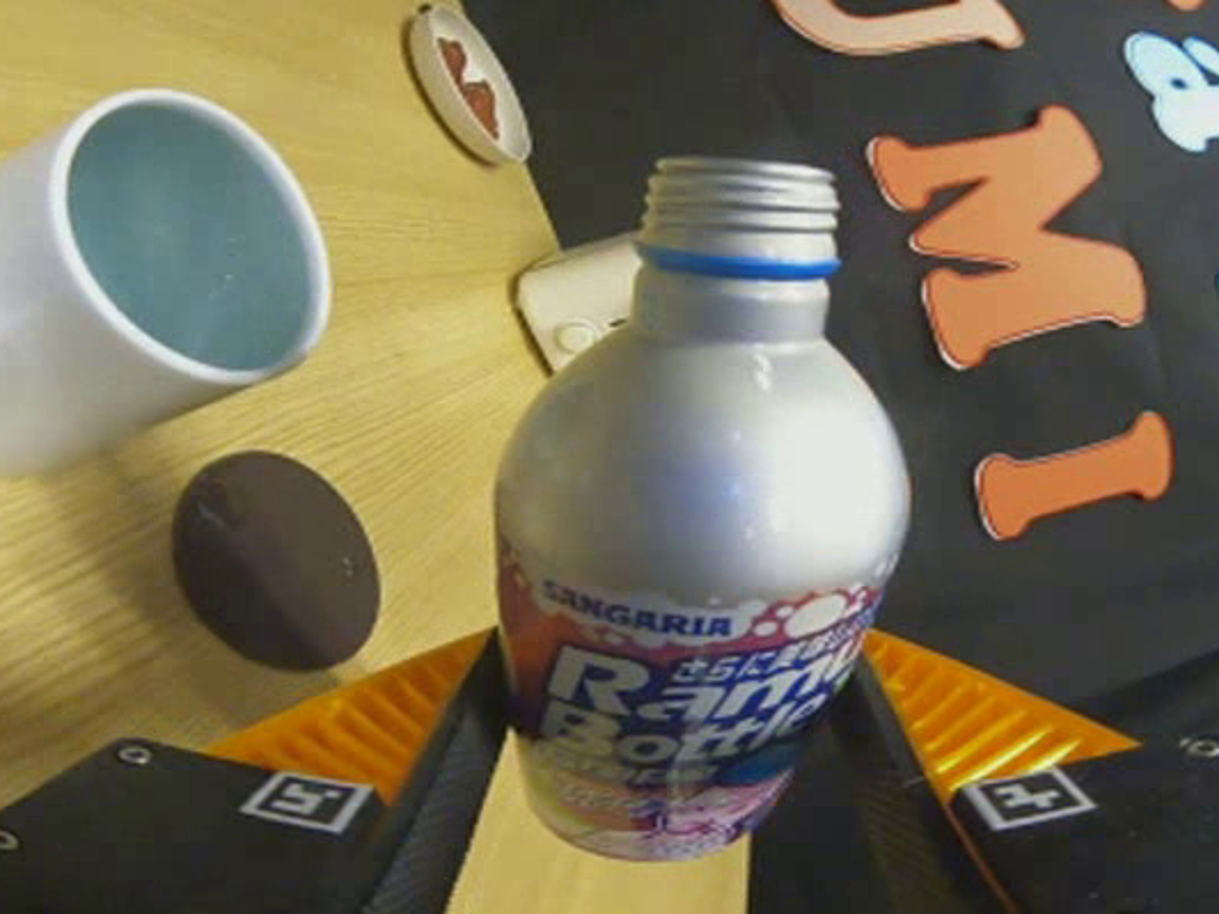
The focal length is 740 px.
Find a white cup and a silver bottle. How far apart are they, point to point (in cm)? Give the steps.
White cup: pixel (79, 292), depth ≈ 9.6 cm
Silver bottle: pixel (700, 484), depth ≈ 9.7 cm
Gap across the image ≈ 10.8 cm
Depth gap = 9.7 - 9.6 = 0.1 cm
Total distance = sqrt(gap across the image^2 + depth gap^2) = sqrt(10.8^2 + 0.1^2) = 10.8 cm
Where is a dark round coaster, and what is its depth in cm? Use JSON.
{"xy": [276, 560], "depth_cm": 22.7}
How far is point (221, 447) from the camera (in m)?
0.224
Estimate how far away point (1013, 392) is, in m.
0.803
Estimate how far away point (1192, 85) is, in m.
0.755
